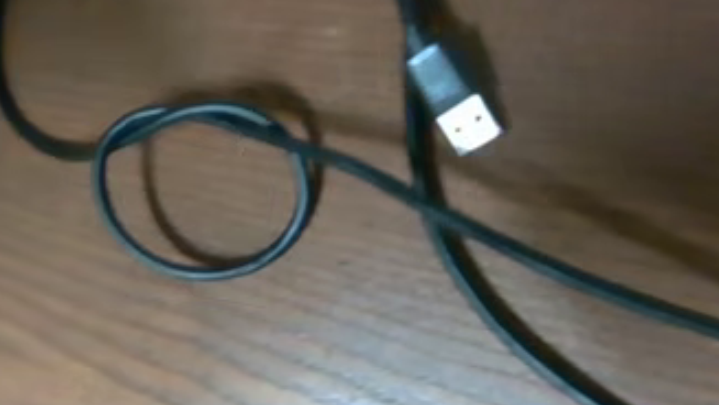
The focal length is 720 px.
Prompt: Compare the depth of the spot at (137, 320) and the spot at (533, 243); which is closer to the camera?
A. the spot at (533, 243)
B. the spot at (137, 320)
Response: A. the spot at (533, 243)

Prompt: distance from the spot at (275, 18) to the silver-tipped plug at pixel (458, 102)?
A. 0.223 m
B. 0.151 m
C. 0.069 m
D. 0.102 m
Response: C. 0.069 m

Prompt: Compare the depth of the silver-tipped plug at pixel (458, 102) and the spot at (91, 14). Which is farther?
A. the spot at (91, 14)
B. the silver-tipped plug at pixel (458, 102)
Response: A. the spot at (91, 14)

Prompt: How far apart, point to point, are the spot at (612, 49) and the spot at (533, 243)?
A. 0.052 m
B. 0.005 m
C. 0.024 m
D. 0.011 m
Response: A. 0.052 m

Prompt: I'd like to know the distance between the spot at (137, 320) and the spot at (680, 119).
A. 0.169 m
B. 0.370 m
C. 0.250 m
D. 0.114 m
Response: A. 0.169 m

Prompt: Depth to the spot at (113, 265), please.
A. 0.063 m
B. 0.237 m
C. 0.098 m
D. 0.153 m
Response: B. 0.237 m

Prompt: camera to the spot at (612, 49) distance pls
A. 0.051 m
B. 0.080 m
C. 0.125 m
D. 0.195 m
Response: D. 0.195 m

Prompt: What's the distance from my viewpoint to the spot at (275, 18)?
A. 0.227 m
B. 0.156 m
C. 0.074 m
D. 0.108 m
Response: A. 0.227 m

